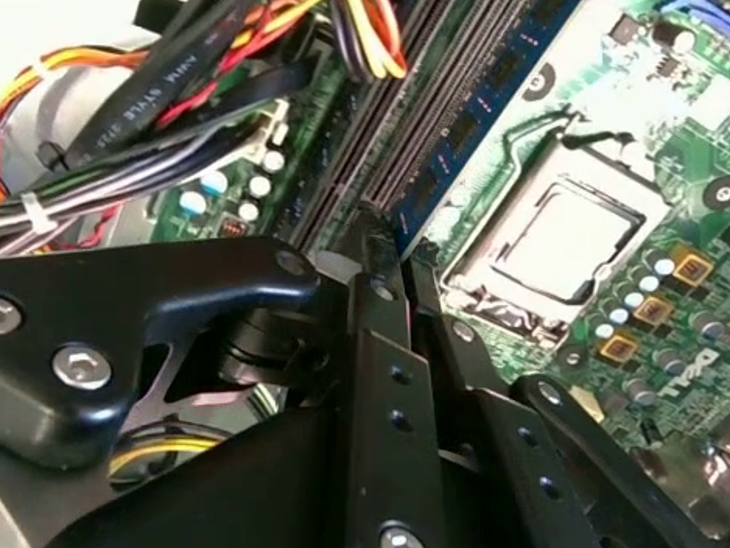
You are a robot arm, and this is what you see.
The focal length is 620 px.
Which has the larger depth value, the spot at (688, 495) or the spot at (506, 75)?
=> The spot at (688, 495).
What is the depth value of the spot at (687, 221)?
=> 20.3 cm.
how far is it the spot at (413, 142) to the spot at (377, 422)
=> 11.3 cm.
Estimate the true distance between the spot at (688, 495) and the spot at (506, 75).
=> 18.5 cm.
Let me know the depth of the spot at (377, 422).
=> 8.0 cm.
